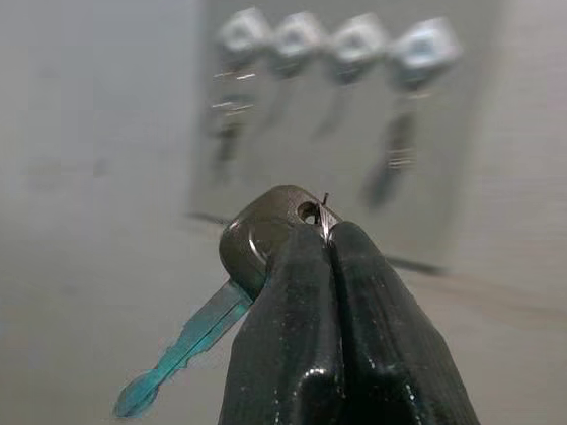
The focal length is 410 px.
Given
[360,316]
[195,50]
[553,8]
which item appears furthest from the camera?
[195,50]

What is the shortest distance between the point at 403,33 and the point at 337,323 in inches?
14.35

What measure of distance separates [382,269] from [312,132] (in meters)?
0.35

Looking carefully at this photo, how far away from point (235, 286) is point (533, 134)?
341mm

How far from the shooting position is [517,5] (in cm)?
33.9

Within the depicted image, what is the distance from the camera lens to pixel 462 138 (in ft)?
1.20

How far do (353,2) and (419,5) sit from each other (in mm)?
59

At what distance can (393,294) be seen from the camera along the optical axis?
68 millimetres

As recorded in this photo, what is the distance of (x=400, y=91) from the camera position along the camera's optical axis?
375 mm

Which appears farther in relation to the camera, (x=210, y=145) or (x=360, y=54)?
(x=210, y=145)

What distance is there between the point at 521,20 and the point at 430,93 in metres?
0.09

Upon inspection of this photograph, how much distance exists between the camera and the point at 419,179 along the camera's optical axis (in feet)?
1.26

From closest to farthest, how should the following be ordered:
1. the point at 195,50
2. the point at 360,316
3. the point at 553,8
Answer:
the point at 360,316 → the point at 553,8 → the point at 195,50

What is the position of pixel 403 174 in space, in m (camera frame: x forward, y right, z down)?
(0.387, 0.114, -0.036)

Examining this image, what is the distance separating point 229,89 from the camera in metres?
0.44

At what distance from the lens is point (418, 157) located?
38.0cm

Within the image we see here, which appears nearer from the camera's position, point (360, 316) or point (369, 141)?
point (360, 316)

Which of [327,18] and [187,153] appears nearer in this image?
[327,18]

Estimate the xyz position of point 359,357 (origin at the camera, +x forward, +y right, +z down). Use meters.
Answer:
(0.060, 0.011, 0.022)

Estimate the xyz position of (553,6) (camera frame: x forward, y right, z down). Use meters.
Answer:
(0.332, 0.220, -0.168)

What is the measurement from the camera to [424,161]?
0.38m

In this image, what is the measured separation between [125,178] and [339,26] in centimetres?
31.6

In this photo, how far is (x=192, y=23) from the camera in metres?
0.45
